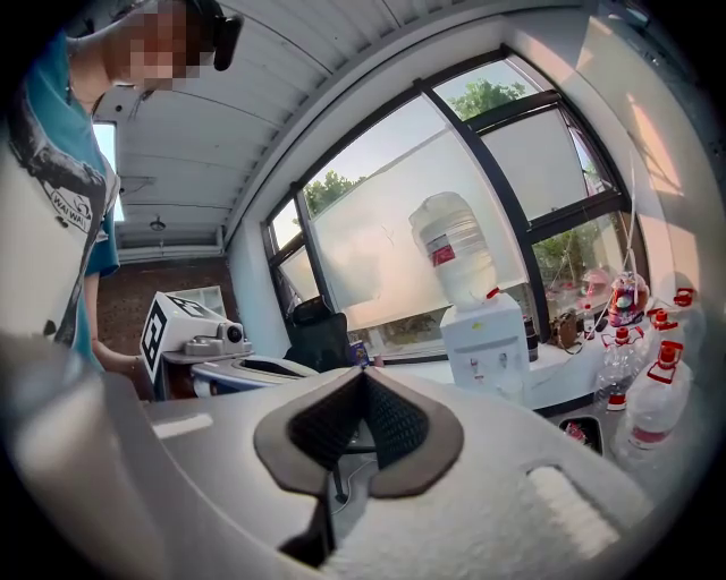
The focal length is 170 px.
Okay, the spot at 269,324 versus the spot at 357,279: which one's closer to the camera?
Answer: spot at 357,279
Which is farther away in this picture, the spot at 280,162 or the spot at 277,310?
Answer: spot at 277,310
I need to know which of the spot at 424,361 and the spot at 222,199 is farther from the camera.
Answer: spot at 222,199
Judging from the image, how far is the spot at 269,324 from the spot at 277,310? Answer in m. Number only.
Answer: 0.23
